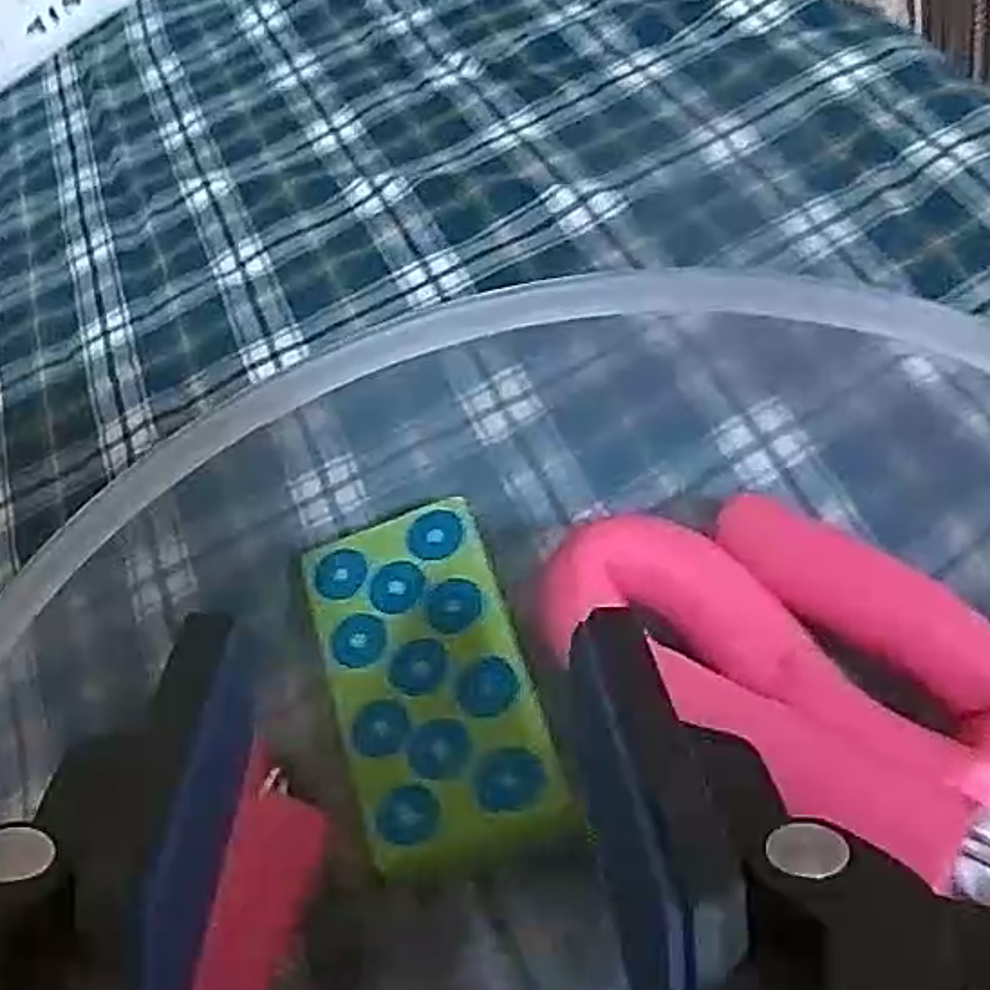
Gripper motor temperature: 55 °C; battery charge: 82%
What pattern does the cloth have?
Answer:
A plaid check pattern
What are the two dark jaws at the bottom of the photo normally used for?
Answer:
They are used for gripping and picking up objects.
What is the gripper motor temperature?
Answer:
55 °C
Hey, how wide's the green brick at (441, 687)?
Answer:
3.1 cm
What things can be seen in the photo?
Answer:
A block with circles on it, a curved pink object, a red object, a clear round container or tray, a cloth and the gripper's two jaws.
